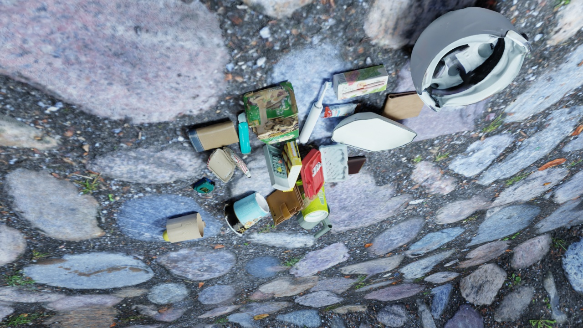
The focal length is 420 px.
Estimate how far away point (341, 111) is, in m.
1.051
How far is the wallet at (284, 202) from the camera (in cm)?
134.8
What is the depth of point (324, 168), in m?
1.198
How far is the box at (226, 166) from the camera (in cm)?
112.6
